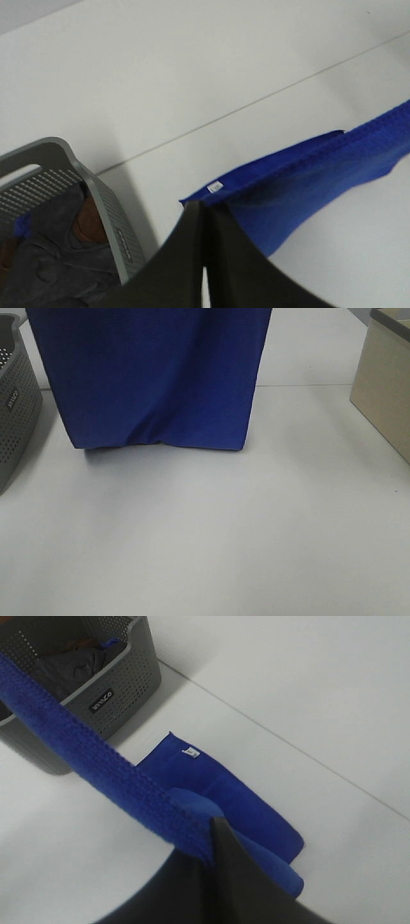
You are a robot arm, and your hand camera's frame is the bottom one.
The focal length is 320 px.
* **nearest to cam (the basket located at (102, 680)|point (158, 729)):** the basket located at (102, 680)
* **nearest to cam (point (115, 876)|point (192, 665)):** point (115, 876)
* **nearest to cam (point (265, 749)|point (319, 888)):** point (319, 888)
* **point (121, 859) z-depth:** 53 cm
